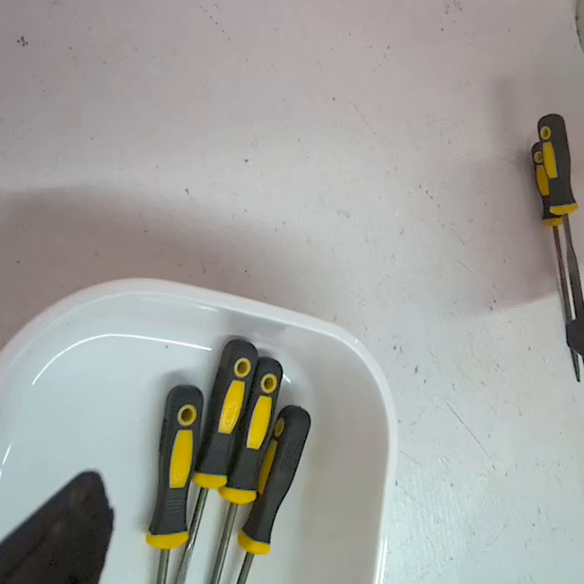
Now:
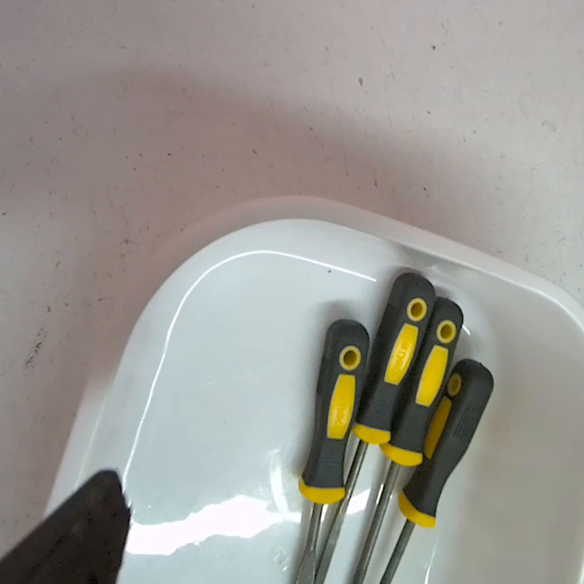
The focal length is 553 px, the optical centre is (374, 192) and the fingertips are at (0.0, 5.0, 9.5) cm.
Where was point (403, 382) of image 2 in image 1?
[235, 431]
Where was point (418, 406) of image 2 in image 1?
[249, 450]
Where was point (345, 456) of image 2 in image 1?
[187, 503]
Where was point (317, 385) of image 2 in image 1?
[159, 445]
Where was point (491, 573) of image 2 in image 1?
out of view
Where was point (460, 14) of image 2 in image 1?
[266, 134]
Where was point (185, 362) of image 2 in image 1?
[34, 440]
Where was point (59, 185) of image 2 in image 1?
out of view
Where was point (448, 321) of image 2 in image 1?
[270, 374]
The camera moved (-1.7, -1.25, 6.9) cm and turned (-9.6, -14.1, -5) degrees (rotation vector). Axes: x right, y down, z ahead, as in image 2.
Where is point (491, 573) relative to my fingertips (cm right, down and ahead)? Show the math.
Match in image 1: out of view, so can't triangulate
Depth by eye ≈ 22.2 cm
Right of the camera ≈ 4.7 cm
Down from the camera ≈ 14.4 cm
Offset = (right, down, depth) - fingertips = (4.7, 14.4, 22.2) - (0.0, 5.0, 9.5) = (4.7, 9.4, 12.7) cm
Is that point where the fingertips would close? no
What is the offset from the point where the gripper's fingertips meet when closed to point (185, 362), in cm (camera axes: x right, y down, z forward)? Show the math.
Match in image 1: (34, 440)
Lens distortion: small, but non-square pixels can throw off triangulation
Depth by eye ≈ 19.9 cm
Right of the camera ≈ -6.8 cm
Down from the camera ≈ 5.8 cm
Offset = (right, down, depth) - fingertips = (-6.8, 5.8, 19.9) - (0.0, 5.0, 9.5) = (-6.8, 0.8, 10.4) cm
Is that point where the fingertips would close? no
